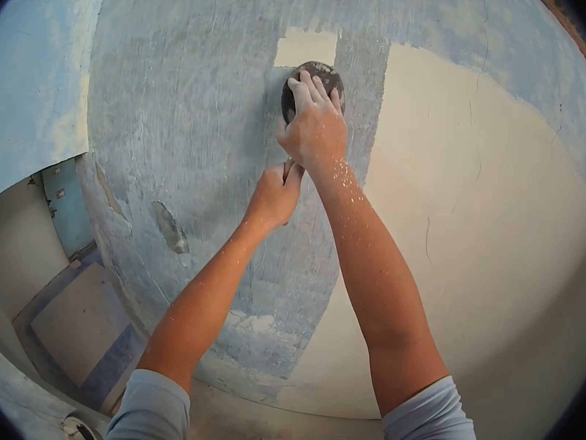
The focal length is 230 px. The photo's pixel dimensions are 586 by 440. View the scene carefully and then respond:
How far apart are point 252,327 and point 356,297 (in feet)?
2.106

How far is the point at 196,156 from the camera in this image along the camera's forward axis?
494mm

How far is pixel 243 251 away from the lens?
0.967 feet

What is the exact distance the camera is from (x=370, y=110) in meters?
0.366

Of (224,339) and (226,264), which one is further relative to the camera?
(224,339)

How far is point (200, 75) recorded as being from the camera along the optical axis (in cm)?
39.0

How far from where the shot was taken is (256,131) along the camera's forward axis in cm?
43.4

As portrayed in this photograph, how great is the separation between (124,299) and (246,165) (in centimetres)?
122.6

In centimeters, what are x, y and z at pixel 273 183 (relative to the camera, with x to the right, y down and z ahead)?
(-2.8, -5.3, 32.5)

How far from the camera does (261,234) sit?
310 millimetres

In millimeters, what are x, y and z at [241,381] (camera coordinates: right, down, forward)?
(-318, 1053, 1162)

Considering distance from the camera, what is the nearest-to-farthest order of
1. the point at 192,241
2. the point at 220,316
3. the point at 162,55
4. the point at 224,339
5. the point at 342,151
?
the point at 220,316, the point at 342,151, the point at 162,55, the point at 192,241, the point at 224,339

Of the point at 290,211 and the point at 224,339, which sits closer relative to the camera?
the point at 290,211

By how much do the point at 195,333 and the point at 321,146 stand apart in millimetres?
302

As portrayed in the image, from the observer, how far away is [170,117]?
45.1 cm

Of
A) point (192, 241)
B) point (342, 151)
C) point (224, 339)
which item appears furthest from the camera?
point (224, 339)

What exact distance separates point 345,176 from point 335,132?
0.208 feet

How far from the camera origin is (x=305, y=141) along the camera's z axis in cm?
28.9

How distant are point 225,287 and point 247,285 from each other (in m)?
0.407

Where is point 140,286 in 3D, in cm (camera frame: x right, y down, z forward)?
(-73.5, 33.2, 88.0)

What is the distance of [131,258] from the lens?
2.616ft

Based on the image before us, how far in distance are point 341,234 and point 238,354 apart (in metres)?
0.971

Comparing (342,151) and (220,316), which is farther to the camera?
(342,151)
